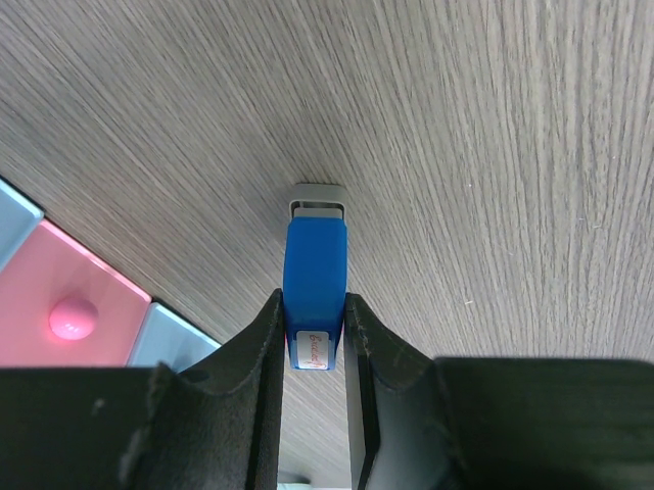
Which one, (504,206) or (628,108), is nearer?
(628,108)

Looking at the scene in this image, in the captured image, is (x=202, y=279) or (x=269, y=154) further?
(x=202, y=279)

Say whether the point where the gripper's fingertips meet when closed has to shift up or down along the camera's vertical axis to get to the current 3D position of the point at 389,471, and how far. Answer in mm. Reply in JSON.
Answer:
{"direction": "down", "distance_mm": 20}

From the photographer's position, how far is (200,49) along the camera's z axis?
12.0cm

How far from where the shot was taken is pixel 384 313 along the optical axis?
22.4 cm

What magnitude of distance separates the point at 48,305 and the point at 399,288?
0.164 m

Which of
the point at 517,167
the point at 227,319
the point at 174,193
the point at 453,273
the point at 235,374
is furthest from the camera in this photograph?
the point at 227,319

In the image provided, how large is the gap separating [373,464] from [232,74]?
0.377ft

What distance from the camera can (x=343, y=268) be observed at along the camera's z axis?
0.429 ft

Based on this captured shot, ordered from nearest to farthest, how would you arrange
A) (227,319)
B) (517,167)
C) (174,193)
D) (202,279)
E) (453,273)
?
(517,167) → (174,193) → (453,273) → (202,279) → (227,319)

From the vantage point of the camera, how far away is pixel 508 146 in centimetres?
13.7

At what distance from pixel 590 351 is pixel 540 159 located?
0.525ft

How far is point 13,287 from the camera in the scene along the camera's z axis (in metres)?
0.166

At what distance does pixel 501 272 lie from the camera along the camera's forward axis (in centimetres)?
18.8

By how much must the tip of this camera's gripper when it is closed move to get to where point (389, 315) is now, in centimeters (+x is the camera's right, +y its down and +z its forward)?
(3.8, 2.0, 7.6)

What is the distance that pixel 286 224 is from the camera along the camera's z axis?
0.175 metres

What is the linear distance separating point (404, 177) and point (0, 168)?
16.4 centimetres

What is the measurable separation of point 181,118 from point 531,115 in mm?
117

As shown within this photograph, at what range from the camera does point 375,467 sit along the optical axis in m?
0.079

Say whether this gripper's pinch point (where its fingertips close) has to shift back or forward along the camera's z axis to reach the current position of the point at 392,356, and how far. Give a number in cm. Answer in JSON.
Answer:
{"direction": "back", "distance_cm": 6.4}

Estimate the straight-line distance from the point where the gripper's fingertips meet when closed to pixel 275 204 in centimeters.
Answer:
4.4

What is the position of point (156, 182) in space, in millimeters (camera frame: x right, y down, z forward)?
(-70, -26, 162)

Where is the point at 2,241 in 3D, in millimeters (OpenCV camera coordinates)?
(-134, -2, 163)

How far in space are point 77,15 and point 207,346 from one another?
0.195 metres

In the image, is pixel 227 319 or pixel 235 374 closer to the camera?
pixel 235 374

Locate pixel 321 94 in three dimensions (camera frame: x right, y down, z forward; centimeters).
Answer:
(-0.2, -4.9, 12.8)

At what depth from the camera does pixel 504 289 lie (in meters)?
0.198
